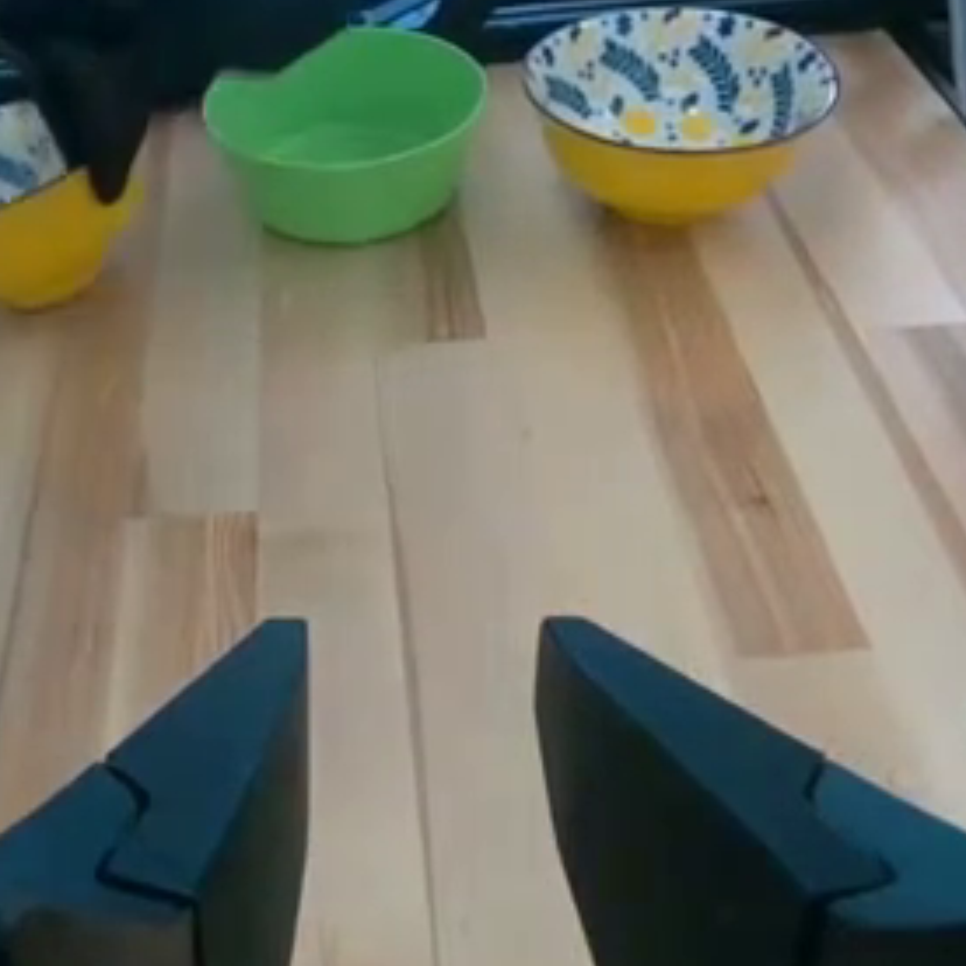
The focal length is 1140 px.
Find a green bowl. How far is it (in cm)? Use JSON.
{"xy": [344, 131], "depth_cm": 52.3}
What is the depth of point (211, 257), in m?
0.485
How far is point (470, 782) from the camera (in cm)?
30.7
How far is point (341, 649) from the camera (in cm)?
34.1
